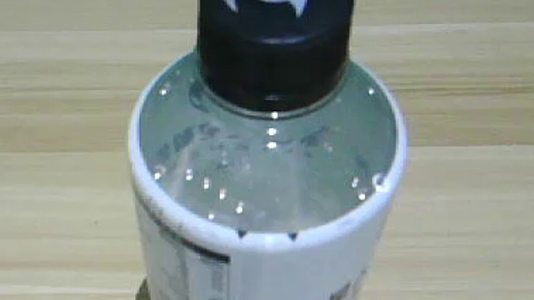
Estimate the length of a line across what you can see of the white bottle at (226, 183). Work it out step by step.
Actual size ≈ 6.1 cm
Edge pixels: (128, 148), (378, 239)
Size in the image = √((378 − 128)² + (239 − 148)²) = 266 px
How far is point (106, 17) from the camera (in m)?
0.409
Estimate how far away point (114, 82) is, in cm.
38.1
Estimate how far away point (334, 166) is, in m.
0.146
